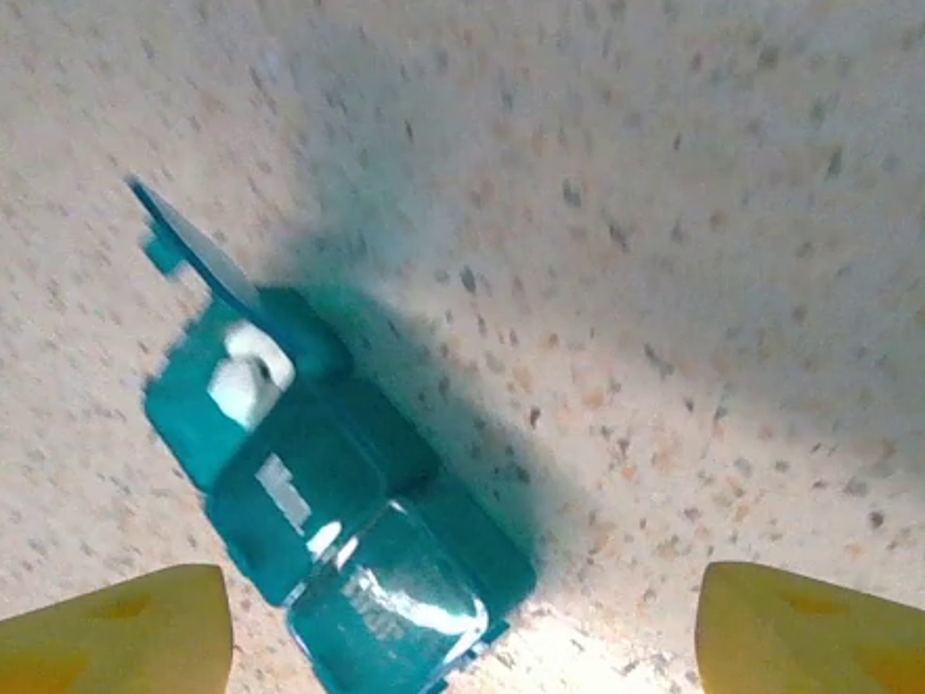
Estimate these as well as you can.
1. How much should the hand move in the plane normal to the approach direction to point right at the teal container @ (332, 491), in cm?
left: 2.3 cm, down: 2.7 cm
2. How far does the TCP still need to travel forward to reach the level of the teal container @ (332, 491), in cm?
5.2 cm
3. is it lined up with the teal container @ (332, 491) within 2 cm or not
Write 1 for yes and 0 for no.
0
